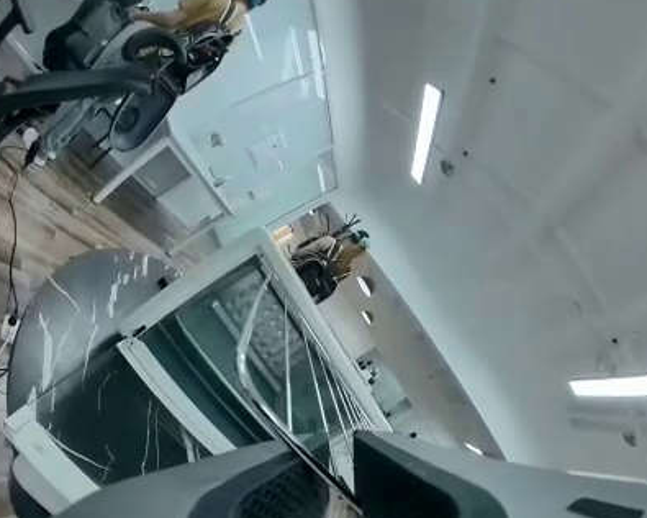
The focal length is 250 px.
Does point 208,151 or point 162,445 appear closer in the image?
point 162,445

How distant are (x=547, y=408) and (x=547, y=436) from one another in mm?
441

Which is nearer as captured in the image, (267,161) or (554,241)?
(554,241)

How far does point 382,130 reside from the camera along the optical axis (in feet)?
11.917

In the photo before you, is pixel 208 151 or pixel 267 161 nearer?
pixel 208 151

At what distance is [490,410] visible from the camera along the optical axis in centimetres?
259.5

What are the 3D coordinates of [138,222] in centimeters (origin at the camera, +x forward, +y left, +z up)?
(205.8, 170.4, 40.9)

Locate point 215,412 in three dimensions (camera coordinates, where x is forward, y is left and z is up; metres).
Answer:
(0.348, 0.189, -0.251)

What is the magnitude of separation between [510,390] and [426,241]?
8.790 ft

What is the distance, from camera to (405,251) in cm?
397.9

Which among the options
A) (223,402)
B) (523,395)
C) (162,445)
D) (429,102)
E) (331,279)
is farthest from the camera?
(523,395)

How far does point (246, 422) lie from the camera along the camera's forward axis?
376mm

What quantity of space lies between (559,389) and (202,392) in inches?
187.63

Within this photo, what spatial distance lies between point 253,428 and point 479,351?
146.97 inches

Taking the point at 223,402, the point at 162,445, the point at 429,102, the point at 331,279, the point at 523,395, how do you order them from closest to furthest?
1. the point at 162,445
2. the point at 223,402
3. the point at 331,279
4. the point at 429,102
5. the point at 523,395

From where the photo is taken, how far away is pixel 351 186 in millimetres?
4496

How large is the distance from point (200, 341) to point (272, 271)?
212mm

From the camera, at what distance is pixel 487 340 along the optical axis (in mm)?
3121

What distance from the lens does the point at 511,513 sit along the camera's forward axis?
2.7cm

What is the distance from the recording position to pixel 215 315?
0.512 meters

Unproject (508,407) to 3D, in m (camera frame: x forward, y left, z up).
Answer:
(2.578, -2.684, -2.005)

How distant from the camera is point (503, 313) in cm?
313.6

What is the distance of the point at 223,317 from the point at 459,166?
12.434ft
